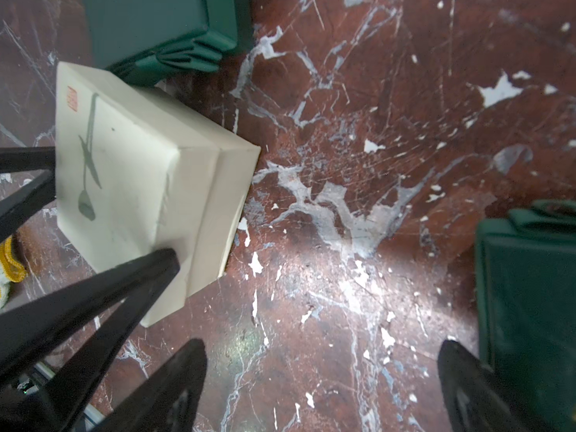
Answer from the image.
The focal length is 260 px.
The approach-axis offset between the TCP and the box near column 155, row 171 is 3.1 cm.
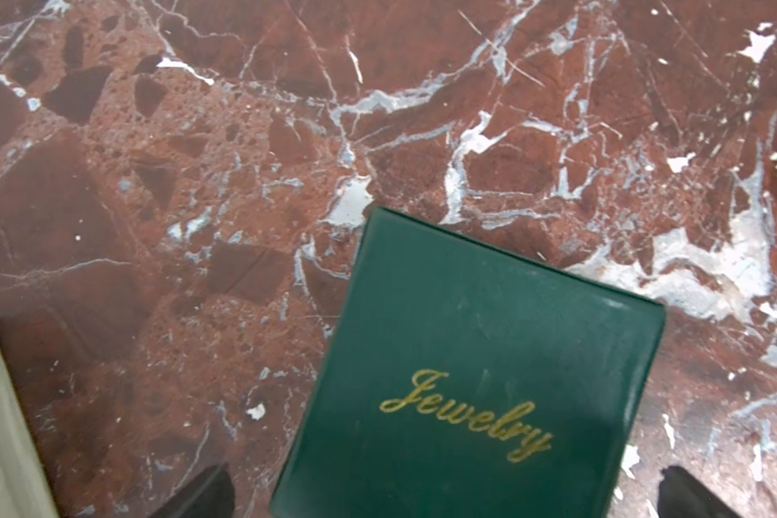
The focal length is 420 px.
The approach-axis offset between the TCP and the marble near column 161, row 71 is 12.7 cm.
